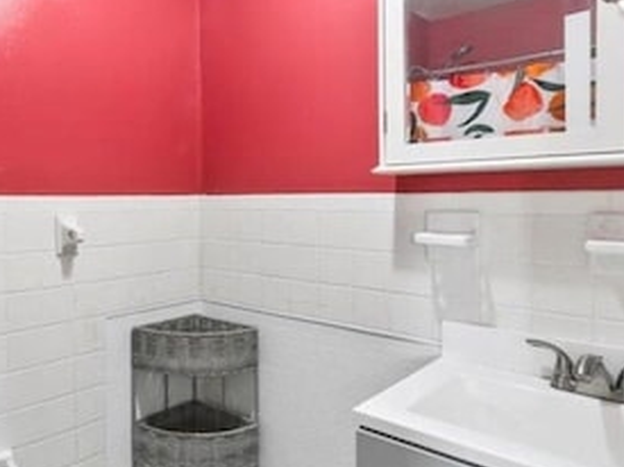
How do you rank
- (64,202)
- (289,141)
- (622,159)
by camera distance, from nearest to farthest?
1. (622,159)
2. (64,202)
3. (289,141)

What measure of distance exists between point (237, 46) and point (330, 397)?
4.17 ft

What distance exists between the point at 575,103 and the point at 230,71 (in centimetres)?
115

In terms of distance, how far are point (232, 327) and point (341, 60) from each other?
995 mm

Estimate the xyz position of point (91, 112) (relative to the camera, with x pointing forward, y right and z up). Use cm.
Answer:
(170, -74, 41)

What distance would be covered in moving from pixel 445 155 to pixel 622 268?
1.44 feet

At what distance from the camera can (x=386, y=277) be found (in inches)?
68.3

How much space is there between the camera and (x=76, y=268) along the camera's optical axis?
1647 millimetres

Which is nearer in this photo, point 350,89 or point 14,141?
point 14,141

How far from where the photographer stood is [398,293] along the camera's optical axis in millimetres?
1722

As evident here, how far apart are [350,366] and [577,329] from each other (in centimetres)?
61

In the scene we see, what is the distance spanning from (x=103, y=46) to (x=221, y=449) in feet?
4.59

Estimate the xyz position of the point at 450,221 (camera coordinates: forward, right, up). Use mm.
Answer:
(1637, 338, 40)

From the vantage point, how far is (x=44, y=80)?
60.9 inches

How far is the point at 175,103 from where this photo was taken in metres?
2.03

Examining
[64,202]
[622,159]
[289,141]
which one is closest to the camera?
[622,159]

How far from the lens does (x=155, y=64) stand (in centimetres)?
194

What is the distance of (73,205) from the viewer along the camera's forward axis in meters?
1.64

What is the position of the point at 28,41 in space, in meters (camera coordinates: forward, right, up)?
(1.49, -0.86, 0.59)

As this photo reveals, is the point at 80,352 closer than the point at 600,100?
No

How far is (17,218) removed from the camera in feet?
4.83

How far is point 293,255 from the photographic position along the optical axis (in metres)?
1.91

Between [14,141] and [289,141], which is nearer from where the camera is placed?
[14,141]
